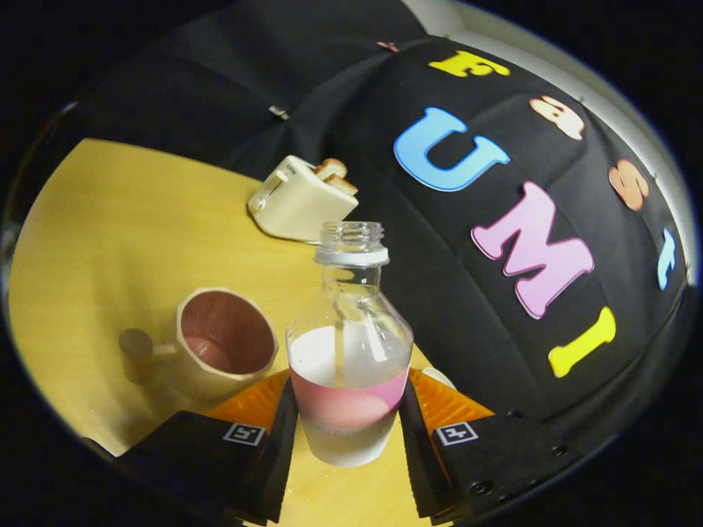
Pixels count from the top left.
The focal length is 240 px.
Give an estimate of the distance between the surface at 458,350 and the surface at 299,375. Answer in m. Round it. about 0.63 m
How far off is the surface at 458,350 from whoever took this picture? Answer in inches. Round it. about 23 in
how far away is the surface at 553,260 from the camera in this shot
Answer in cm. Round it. about 49 cm
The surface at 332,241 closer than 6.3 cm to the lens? no
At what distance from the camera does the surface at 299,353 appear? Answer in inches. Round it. about 4 in
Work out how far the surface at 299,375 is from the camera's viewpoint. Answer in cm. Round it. about 9 cm
